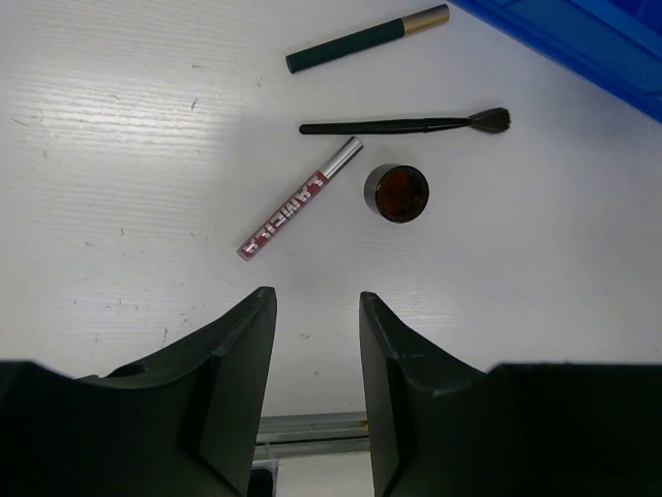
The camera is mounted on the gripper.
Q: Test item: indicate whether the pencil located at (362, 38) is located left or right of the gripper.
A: right
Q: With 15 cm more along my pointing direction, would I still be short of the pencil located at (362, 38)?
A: Yes.
